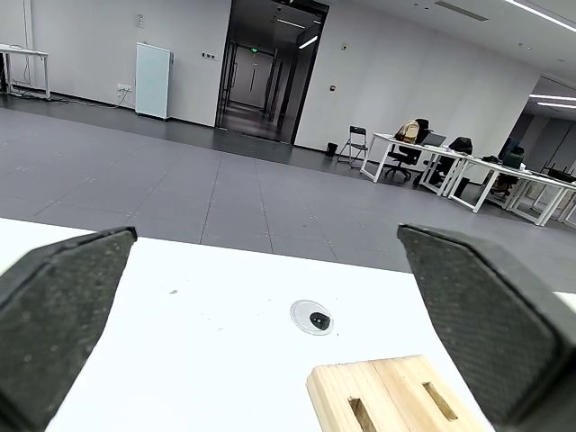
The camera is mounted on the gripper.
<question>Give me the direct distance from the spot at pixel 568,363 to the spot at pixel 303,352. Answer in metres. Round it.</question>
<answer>~0.31 m</answer>
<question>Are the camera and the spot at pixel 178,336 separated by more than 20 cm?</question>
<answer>Yes</answer>
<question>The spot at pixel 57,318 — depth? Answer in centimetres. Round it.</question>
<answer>~6 cm</answer>
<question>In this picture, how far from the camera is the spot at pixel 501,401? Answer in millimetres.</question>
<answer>~55 mm</answer>
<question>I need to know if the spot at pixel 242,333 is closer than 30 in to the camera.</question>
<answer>Yes</answer>
